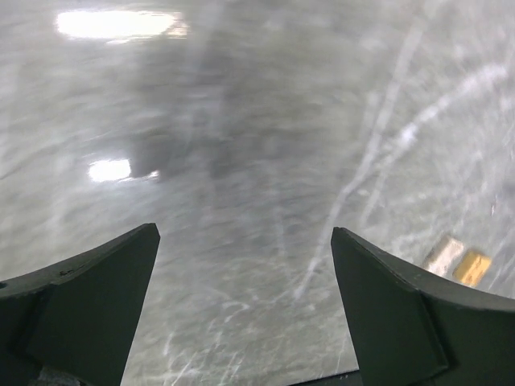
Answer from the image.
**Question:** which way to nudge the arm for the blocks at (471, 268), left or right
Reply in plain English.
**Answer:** To line up with the blocks at (471, 268), the gripper must shift right.

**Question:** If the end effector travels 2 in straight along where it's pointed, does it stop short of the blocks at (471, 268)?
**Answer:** yes

